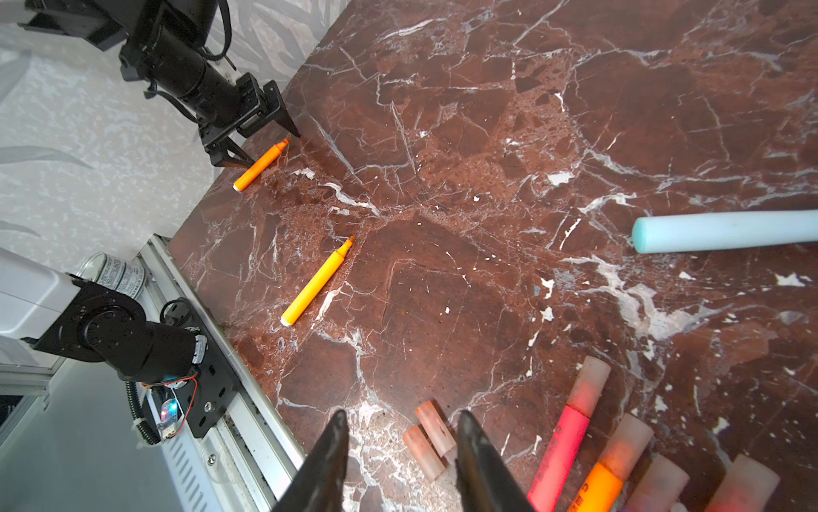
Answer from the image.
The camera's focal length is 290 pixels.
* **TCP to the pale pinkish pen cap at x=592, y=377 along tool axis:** 8 centimeters
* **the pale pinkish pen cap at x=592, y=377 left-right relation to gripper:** Right
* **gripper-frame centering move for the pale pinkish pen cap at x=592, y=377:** Right: 14 centimeters; down: 7 centimeters
